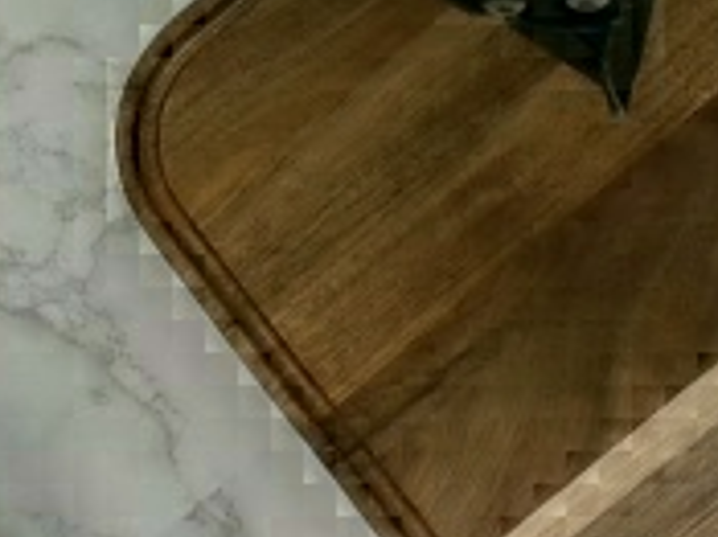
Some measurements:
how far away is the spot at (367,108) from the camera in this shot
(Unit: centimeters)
46.2 cm
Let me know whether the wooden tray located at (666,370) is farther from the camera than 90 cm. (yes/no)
No
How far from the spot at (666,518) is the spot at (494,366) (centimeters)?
7.8 cm
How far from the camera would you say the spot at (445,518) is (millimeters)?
429 mm
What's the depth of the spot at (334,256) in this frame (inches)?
18.0 in
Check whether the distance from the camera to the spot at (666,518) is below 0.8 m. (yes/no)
Yes
